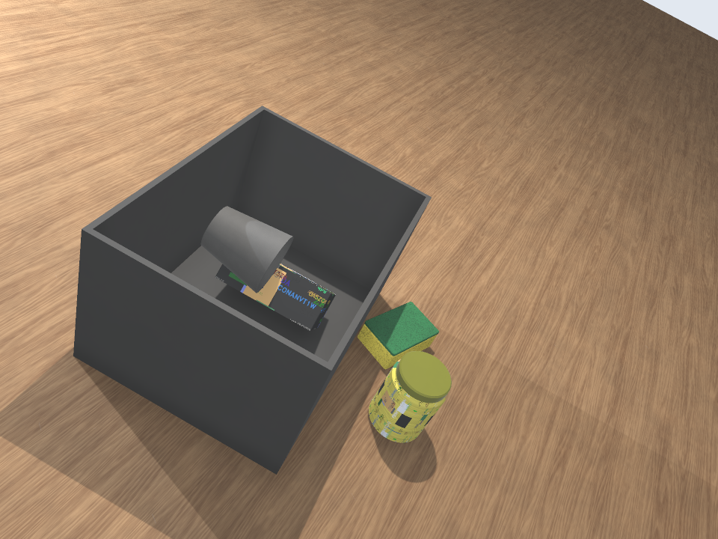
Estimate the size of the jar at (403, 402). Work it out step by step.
Physical span ≈ 13.0 cm
Edges: (381, 433), (437, 358)
Span in the image = sqrt((437 - 381)^2 + (433 - 358)^2) = 94 px
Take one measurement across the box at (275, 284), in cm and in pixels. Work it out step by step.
Physical span ≈ 6.2 cm
Edges: (264, 304), (286, 266)
Span in the image = sqrt((286 - 264)^2 + (304 - 266)^2) = 44 px
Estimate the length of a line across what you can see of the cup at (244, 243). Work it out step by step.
Physical span ≈ 7.3 cm
Edges: (228, 268), (259, 221)
Span in the image = sqrt((259 - 228)^2 + (268 - 221)^2) = 56 px
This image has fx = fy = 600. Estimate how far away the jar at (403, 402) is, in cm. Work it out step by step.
Depth = focal length * physical span / span in the image = 600 * 13.0 / 94 = 83.0 cm
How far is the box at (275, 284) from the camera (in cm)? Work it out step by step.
Depth = focal length * physical span / span in the image = 600 * 6.2 / 44 = 84.5 cm
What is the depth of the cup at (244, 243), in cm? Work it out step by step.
Depth = focal length * physical span / span in the image = 600 * 7.3 / 56 = 78.2 cm
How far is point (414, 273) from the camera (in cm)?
113.3
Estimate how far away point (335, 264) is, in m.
1.048
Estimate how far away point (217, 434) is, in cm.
74.8
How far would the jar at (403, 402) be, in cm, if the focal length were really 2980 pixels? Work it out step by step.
Depth = focal length * physical span / span in the image = 2980 * 13.0 / 94 = 412.1 cm
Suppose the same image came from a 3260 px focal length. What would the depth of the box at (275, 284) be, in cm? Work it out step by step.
Depth = focal length * physical span / span in the image = 3260 * 6.2 / 44 = 459.4 cm
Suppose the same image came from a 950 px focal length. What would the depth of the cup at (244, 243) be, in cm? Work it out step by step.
Depth = focal length * physical span / span in the image = 950 * 7.3 / 56 = 123.8 cm
